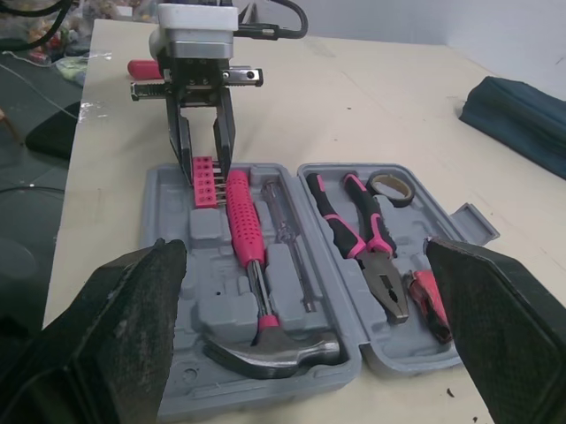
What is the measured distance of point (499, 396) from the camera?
0.068m

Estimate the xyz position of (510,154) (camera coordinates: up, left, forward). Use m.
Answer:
(0.082, -0.311, 0.463)

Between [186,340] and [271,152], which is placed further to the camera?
[271,152]

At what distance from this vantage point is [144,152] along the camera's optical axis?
0.327 m

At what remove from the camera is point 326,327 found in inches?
8.23

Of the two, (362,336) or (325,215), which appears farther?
(325,215)

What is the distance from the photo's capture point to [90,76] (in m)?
0.430

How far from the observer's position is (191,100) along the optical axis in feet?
0.894

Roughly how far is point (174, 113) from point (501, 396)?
0.861 ft

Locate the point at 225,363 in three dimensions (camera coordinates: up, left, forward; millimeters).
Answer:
(-80, 29, 186)

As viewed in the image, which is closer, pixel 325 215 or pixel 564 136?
pixel 325 215

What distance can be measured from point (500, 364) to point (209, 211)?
8.44 inches

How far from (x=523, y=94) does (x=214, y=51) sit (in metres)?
0.475

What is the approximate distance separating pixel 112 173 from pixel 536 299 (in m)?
0.307

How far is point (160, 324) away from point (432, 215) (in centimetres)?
28.0

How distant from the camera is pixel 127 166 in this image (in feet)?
1.010

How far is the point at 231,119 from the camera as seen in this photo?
27.8 centimetres

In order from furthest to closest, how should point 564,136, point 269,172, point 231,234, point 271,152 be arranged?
point 564,136 > point 271,152 > point 269,172 > point 231,234

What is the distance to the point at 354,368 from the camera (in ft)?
0.609

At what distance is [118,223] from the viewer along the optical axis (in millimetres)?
258

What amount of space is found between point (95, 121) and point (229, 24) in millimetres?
221

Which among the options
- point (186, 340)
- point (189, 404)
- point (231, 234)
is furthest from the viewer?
point (231, 234)

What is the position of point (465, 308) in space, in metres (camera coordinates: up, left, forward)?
(-0.022, -0.043, 0.079)
